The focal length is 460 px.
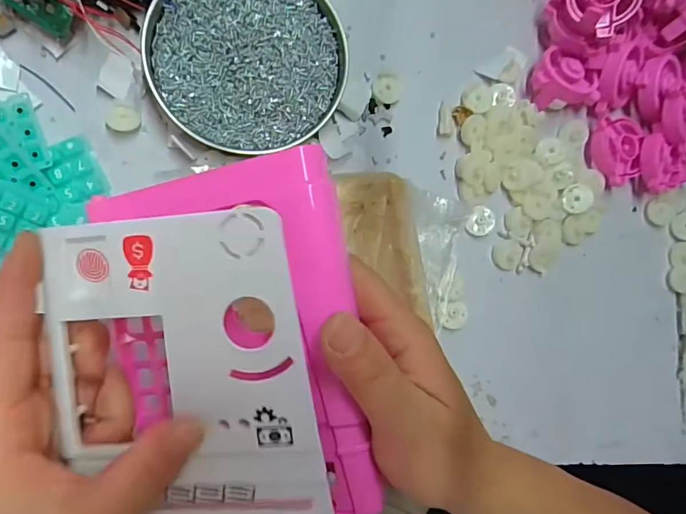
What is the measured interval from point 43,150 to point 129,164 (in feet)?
0.17

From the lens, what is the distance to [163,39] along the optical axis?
30.5cm

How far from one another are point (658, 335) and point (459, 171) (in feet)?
0.72

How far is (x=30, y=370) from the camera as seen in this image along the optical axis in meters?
0.17

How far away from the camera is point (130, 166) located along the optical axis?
12.06 inches

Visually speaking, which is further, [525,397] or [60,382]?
[525,397]

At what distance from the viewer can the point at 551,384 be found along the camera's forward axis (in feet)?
1.23

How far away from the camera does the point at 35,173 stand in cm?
27.4

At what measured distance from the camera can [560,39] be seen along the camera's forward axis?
378 millimetres

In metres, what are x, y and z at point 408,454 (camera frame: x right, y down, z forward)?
(0.026, 0.081, 0.188)

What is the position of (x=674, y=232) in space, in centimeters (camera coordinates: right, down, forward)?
(27.8, -2.0, 41.4)

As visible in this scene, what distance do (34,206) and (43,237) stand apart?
0.12m

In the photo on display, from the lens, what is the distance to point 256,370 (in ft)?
0.59

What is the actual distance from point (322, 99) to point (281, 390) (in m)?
0.22

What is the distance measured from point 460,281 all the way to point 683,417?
231 mm

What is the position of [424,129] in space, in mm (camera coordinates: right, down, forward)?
(62, -99, 366)

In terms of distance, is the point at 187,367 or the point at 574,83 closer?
the point at 187,367

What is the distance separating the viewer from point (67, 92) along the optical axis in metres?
0.30

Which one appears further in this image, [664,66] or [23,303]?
[664,66]

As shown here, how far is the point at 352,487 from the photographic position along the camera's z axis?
0.20 metres

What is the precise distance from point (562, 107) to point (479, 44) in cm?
8.4
